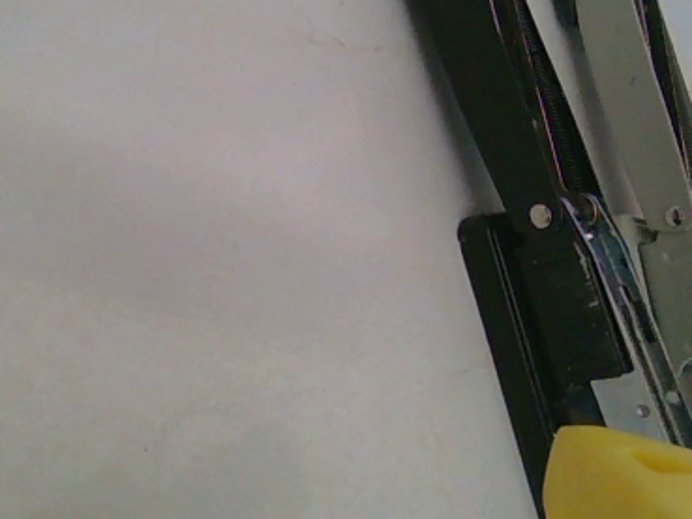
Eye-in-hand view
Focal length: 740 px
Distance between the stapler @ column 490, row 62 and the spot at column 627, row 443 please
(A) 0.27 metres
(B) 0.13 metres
B
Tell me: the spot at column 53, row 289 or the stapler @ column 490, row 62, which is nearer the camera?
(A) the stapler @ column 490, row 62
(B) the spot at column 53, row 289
B
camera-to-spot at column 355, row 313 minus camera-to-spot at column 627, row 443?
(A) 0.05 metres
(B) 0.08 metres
B
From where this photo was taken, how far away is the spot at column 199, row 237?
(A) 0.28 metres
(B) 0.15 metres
B
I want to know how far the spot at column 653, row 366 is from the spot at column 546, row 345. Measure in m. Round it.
0.02 metres
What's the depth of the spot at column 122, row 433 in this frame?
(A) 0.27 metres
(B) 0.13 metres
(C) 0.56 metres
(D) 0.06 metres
B
